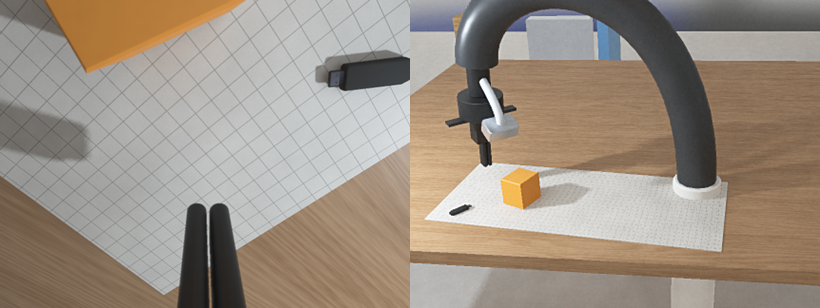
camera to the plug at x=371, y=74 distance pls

12.5 centimetres

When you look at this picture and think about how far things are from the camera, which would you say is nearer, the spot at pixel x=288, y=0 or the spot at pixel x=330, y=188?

the spot at pixel x=288, y=0

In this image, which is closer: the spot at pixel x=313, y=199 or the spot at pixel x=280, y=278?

the spot at pixel x=313, y=199

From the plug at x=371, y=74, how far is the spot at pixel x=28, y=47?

16.6 centimetres

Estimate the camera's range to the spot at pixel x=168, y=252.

18.0 centimetres

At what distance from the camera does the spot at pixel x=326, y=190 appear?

16.2 centimetres

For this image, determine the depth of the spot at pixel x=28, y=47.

12.3 centimetres

